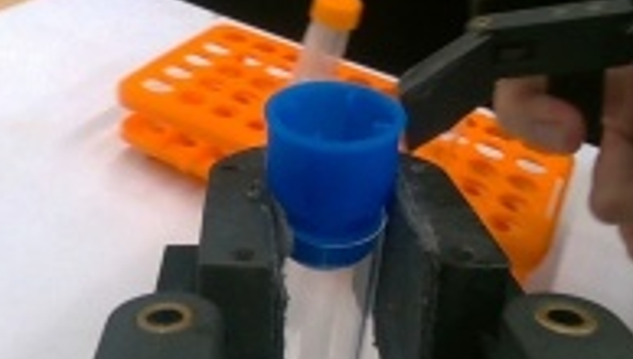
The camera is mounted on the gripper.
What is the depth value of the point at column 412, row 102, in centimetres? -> Roughly 22.1 cm.
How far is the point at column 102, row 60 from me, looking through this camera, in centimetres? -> 51.3 cm, roughly.
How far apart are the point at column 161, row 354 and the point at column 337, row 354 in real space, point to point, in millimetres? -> Estimated: 39 mm.
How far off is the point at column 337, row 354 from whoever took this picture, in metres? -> Estimated at 0.099 m.
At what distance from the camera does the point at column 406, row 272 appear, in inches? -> The point at column 406, row 272 sits about 3.4 in away.
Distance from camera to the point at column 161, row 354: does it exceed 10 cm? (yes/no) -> No
